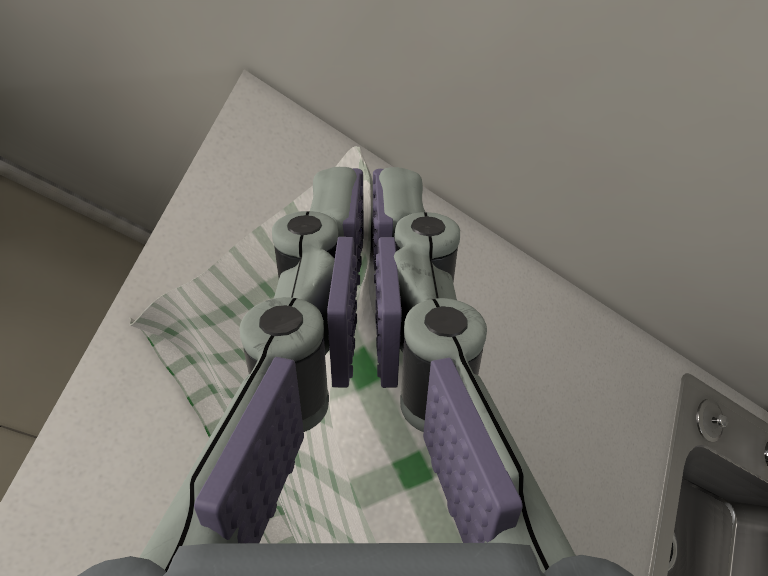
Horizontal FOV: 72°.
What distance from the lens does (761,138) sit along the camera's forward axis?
1.397 ft

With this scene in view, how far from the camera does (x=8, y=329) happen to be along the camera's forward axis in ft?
3.91

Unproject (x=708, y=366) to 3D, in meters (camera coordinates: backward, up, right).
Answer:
(-0.865, -0.128, 0.528)

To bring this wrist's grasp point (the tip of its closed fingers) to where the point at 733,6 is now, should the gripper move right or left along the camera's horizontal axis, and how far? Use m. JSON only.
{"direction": "right", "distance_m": 0.229}

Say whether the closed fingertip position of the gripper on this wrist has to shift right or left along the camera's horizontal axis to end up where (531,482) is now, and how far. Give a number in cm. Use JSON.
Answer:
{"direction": "right", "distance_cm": 2.6}

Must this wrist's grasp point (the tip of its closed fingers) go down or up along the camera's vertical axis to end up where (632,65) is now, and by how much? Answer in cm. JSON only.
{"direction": "up", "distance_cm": 15.6}

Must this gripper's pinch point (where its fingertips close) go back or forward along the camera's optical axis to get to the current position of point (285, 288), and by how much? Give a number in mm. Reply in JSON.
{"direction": "back", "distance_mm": 27}

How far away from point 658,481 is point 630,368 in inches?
6.74

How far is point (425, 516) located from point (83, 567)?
42.0cm

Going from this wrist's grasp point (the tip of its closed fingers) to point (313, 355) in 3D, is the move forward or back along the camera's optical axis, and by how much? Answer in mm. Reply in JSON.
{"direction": "back", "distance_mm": 45}

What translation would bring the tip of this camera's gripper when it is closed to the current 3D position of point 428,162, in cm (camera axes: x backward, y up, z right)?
(-47.6, 13.2, 5.6)

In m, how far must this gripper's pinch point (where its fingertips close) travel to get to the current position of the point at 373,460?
0.07

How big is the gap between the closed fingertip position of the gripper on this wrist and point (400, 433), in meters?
0.06

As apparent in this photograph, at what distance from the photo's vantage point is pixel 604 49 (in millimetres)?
402

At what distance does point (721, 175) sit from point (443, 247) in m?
0.47

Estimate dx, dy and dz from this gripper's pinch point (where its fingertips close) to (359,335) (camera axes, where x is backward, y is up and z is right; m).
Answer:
(-0.010, -0.027, -0.003)

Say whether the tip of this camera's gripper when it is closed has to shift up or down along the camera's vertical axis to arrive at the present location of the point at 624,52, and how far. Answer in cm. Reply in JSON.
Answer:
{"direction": "up", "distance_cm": 16.3}

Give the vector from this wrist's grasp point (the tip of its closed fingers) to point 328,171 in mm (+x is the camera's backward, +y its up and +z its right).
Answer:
(-2, 17, -10)

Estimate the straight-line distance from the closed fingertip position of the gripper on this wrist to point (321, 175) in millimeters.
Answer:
20

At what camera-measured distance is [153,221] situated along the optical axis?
3.916ft
